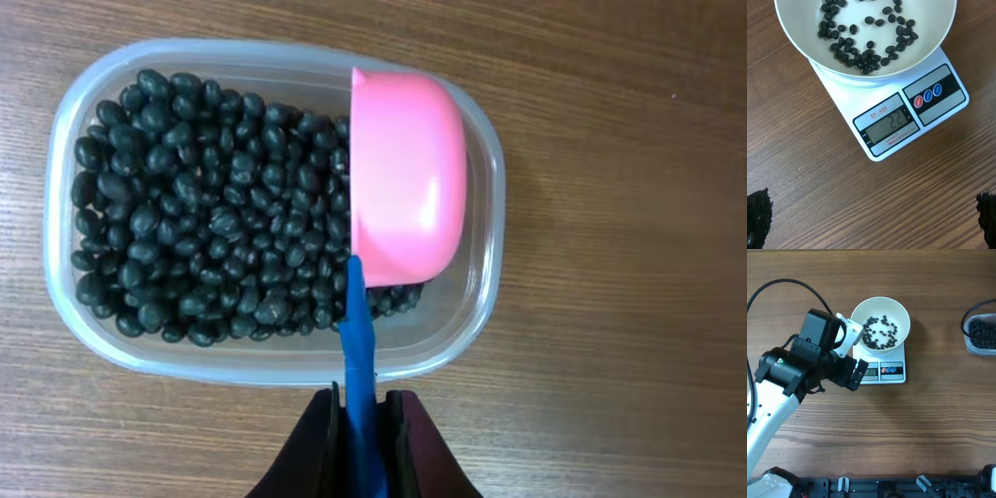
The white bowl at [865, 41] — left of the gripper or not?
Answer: yes
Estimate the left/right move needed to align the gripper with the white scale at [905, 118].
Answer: 3.1cm right
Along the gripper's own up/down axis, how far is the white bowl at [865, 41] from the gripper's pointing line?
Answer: 4.4cm up
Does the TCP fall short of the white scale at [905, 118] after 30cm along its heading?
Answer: no
